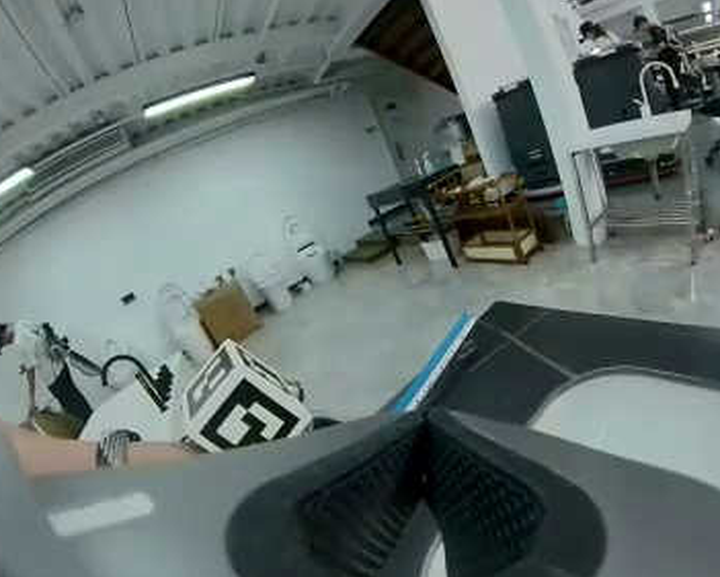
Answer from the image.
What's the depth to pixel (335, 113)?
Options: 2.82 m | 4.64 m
4.64 m

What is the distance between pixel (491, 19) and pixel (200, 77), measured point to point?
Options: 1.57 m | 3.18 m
3.18 m

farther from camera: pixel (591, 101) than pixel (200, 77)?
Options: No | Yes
No

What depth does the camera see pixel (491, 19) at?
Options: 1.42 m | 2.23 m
2.23 m

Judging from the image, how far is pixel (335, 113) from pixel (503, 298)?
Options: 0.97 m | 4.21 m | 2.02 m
4.21 m

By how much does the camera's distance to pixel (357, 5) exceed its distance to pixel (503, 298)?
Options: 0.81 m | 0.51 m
0.51 m

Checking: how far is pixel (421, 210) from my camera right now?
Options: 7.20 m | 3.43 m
3.43 m

